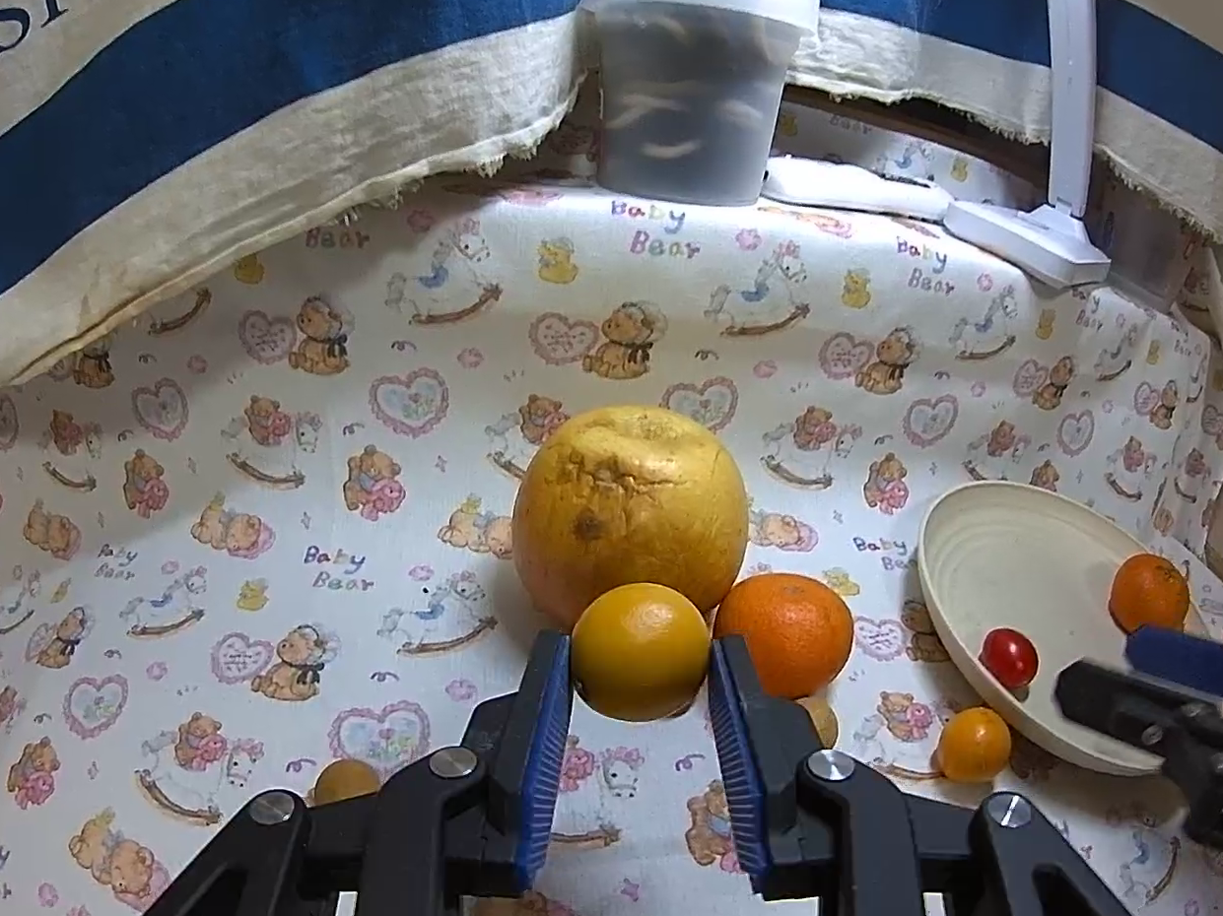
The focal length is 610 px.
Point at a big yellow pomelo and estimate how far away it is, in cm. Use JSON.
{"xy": [634, 490], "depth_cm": 19.0}
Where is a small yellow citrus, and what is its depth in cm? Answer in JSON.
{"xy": [639, 646], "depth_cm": 11.4}
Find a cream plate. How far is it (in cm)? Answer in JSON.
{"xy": [1022, 557], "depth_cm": 28.3}
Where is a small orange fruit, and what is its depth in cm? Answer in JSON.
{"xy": [973, 745], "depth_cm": 17.2}
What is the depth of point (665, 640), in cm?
11.5
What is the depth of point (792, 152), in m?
0.32
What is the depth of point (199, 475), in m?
0.24
